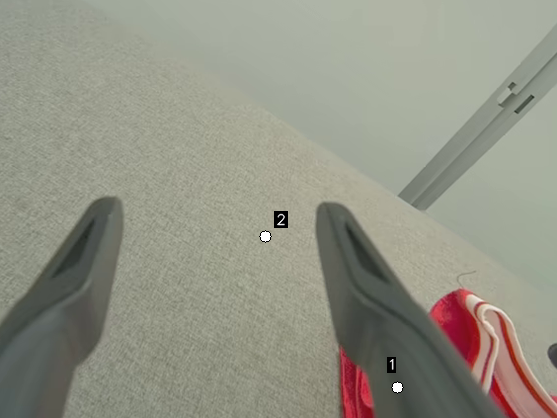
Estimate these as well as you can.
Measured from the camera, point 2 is 33 centimetres away.
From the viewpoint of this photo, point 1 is 7 centimetres away.
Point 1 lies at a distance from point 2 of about 26 centimetres.
